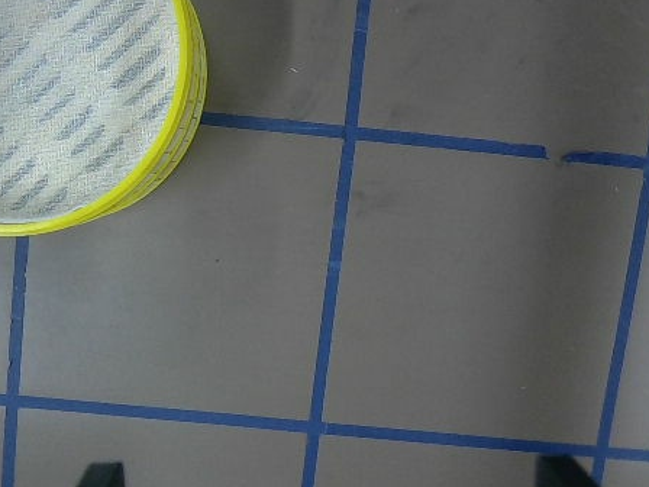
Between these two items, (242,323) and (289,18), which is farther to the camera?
(242,323)

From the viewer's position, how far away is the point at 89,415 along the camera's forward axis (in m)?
0.529

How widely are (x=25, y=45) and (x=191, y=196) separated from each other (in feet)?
0.529

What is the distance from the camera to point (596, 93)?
51.9 cm

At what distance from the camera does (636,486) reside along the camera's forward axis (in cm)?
57.5

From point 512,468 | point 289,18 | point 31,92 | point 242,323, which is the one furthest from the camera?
point 512,468

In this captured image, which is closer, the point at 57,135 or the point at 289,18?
the point at 57,135

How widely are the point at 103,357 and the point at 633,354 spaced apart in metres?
0.423

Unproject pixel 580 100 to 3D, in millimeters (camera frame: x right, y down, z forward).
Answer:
(194, -109, 519)

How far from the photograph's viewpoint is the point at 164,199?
19.92 inches

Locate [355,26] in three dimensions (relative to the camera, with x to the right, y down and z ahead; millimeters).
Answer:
(23, -162, 496)

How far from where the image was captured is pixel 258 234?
51.6cm

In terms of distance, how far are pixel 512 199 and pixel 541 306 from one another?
3.52 inches

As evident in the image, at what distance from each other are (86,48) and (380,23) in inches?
8.51

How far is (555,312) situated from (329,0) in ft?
0.982

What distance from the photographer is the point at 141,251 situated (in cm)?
51.1

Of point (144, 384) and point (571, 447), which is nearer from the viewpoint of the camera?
point (144, 384)

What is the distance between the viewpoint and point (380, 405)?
0.546 metres

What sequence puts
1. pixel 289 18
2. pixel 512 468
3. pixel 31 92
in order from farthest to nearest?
pixel 512 468
pixel 289 18
pixel 31 92

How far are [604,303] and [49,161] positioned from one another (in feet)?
1.408

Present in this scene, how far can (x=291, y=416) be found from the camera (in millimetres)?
542

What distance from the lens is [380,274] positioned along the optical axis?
1.735 ft

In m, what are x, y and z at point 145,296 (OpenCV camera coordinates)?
(-0.140, 0.041, 0.517)
